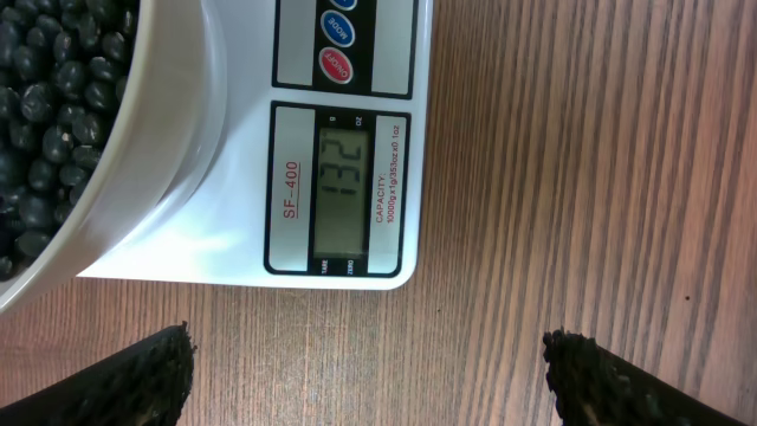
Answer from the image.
Please give the three-axis offset from the jaws to the white bowl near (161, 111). Round it.
The fingertips need to go 5 centimeters to the left, 6 centimeters up and 1 centimeter forward.

Please give the three-axis offset from the jaws to the scale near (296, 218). Round it.
The fingertips need to go 3 centimeters to the left, 0 centimeters up and 7 centimeters forward.

